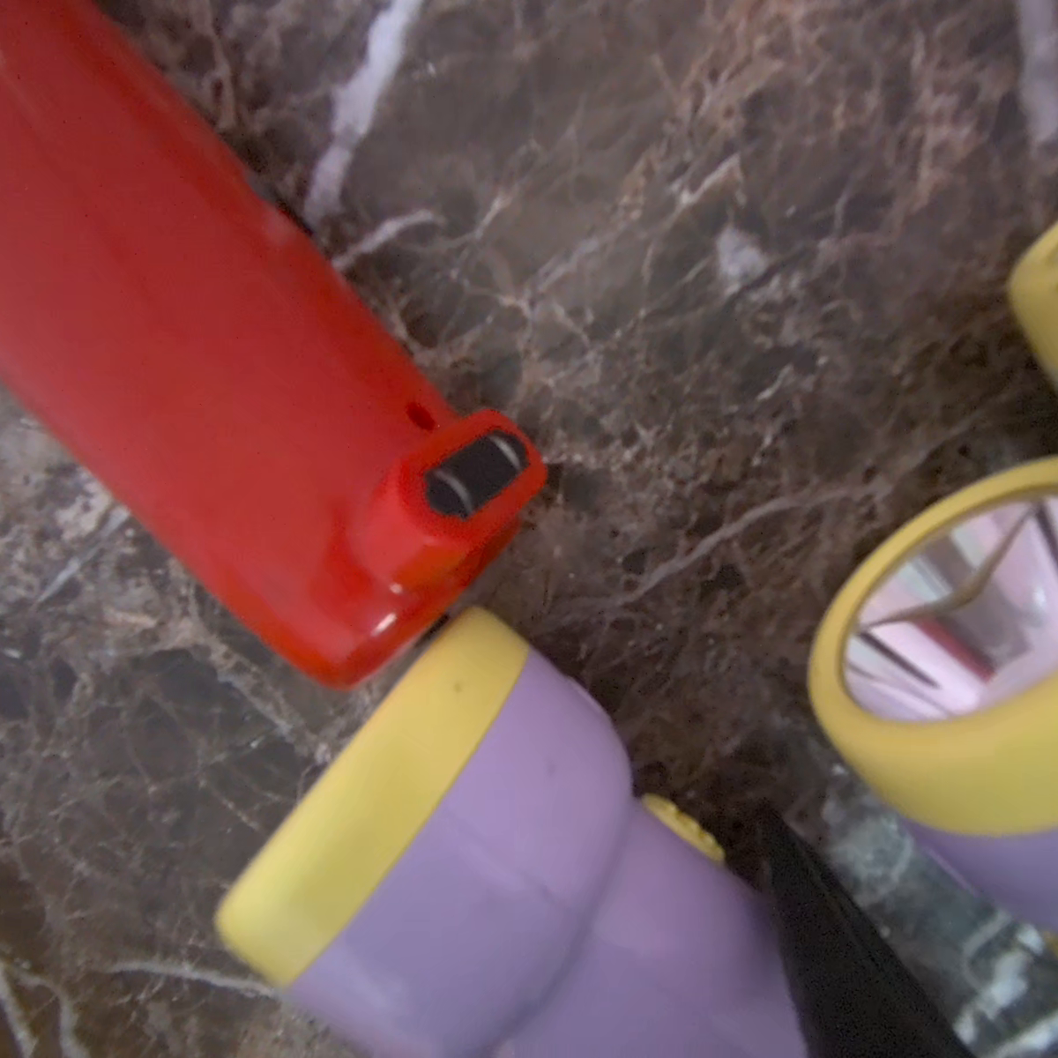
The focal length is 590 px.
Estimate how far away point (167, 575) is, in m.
0.098
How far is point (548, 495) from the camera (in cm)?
9.3
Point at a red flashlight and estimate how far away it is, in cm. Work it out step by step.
Pixel: (31, 174)
Endpoints: (21, 400), (244, 176)
Size in pixels = √((244 − 21)² + (400 − 176)²) = 316 px
Actual size ≈ 3.5 cm
Distance = focal length × actual size ÷ size in pixels = 590 × 3.5 ÷ 316 = 6.5 cm
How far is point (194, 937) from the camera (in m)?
0.108
